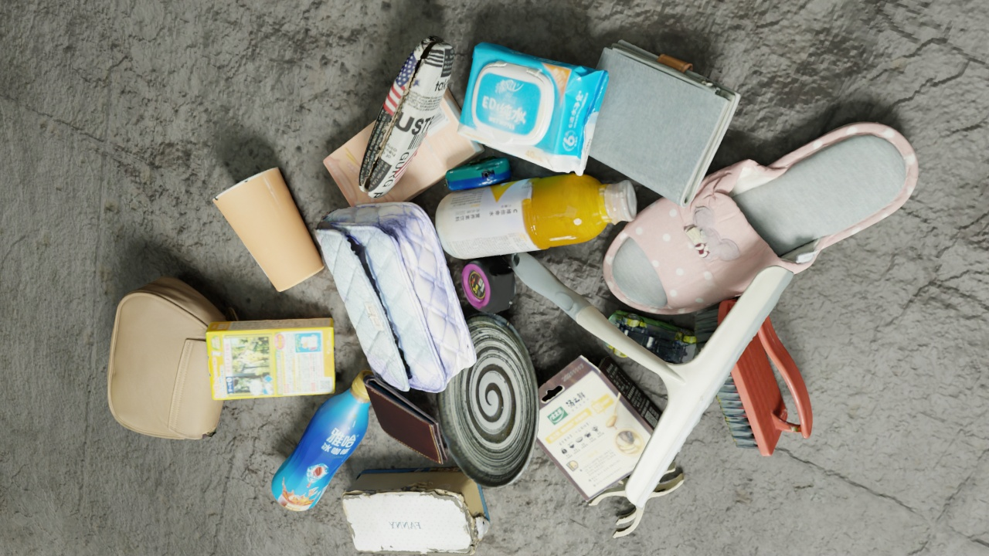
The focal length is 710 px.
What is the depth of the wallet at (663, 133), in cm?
61.1
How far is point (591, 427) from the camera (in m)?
0.697
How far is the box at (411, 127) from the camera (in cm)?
66.2
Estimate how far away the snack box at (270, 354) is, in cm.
82.2
